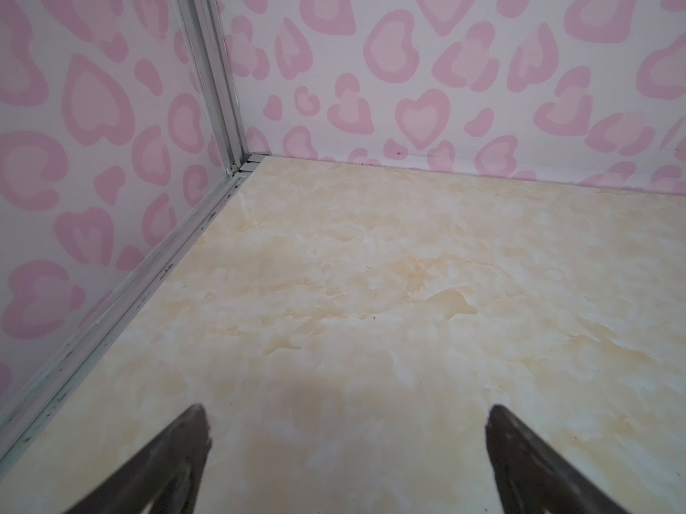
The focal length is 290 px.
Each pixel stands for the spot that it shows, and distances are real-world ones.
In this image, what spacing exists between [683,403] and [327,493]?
9.54 inches

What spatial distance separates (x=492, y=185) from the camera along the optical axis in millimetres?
384

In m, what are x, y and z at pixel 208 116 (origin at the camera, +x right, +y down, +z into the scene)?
(-0.200, -0.195, 0.428)

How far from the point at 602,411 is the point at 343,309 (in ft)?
0.622

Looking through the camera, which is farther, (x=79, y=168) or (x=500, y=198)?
(x=500, y=198)

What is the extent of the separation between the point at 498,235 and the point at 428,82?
0.210 m

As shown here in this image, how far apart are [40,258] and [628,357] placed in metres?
0.482

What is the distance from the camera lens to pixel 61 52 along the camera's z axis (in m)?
0.243

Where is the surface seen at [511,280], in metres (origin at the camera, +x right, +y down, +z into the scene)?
(0.158, 0.021, 0.269)

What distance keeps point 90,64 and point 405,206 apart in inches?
13.39

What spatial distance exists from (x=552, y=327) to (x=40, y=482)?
0.358 m

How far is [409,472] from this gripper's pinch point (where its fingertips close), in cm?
10.7

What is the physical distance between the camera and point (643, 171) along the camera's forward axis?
1.284ft

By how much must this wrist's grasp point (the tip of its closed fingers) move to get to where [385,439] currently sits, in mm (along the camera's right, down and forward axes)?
(27, 56, 86)

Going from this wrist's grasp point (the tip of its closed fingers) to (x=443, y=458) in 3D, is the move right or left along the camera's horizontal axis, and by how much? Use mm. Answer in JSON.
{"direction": "right", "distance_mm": 61}

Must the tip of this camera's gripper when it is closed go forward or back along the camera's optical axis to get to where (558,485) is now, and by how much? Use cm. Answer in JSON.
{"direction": "back", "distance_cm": 3.0}

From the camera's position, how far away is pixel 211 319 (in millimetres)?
243

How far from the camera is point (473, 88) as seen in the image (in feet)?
1.217

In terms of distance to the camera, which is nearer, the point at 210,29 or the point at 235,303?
the point at 235,303

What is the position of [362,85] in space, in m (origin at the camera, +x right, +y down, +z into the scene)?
(0.026, -0.220, 0.394)

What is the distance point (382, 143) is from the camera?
1.437 feet

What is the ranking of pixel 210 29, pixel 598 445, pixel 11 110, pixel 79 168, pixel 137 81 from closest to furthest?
pixel 598 445, pixel 11 110, pixel 79 168, pixel 137 81, pixel 210 29

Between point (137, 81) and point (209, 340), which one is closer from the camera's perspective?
point (209, 340)

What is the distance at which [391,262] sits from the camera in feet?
0.943

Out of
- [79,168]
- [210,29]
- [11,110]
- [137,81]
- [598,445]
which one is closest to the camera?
[598,445]

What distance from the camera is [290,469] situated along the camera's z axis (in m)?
0.170

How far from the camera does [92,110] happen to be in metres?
0.273
